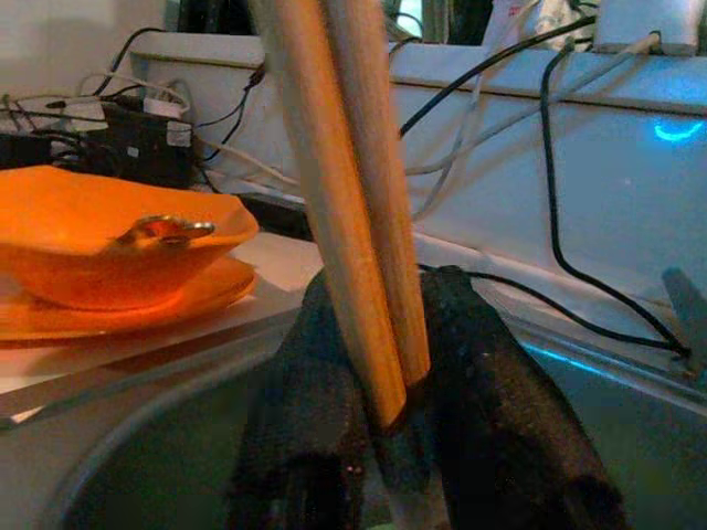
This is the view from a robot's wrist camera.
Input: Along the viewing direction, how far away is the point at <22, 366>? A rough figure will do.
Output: 199 mm
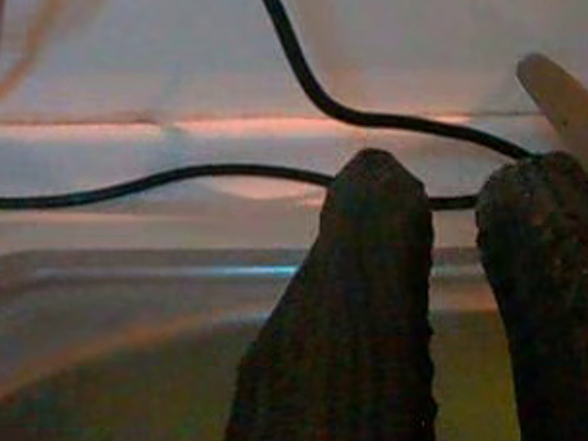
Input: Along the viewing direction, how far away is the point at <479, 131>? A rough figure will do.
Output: 327 mm
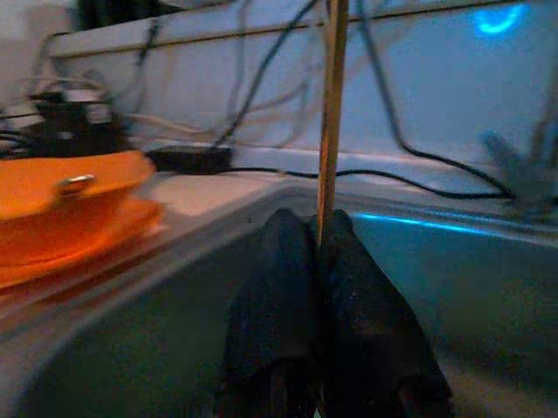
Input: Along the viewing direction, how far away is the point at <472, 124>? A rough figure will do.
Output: 377 mm
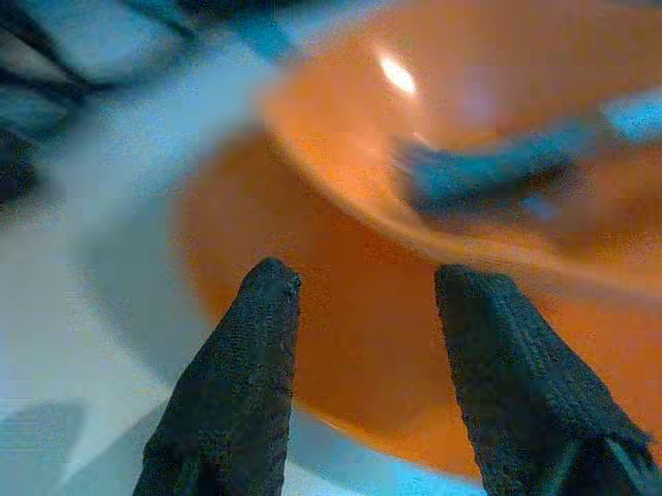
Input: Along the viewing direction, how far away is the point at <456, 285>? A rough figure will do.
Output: 89 mm
